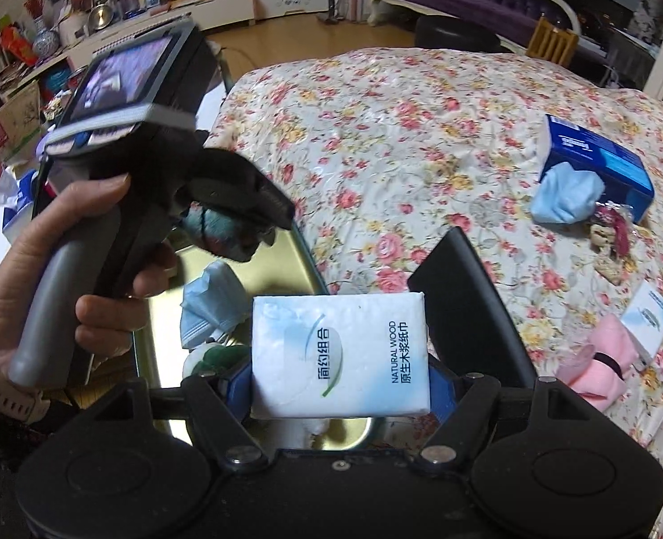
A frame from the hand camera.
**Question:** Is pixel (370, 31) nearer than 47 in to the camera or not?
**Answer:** Nope.

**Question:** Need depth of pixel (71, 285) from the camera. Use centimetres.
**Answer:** 10.4 cm.

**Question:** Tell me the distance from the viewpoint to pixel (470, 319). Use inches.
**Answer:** 7.8 in.

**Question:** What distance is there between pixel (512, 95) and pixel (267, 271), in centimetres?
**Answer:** 44.6 cm.

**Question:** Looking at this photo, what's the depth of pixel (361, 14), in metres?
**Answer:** 1.793 m.

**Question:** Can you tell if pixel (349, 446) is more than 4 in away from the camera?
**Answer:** Yep.

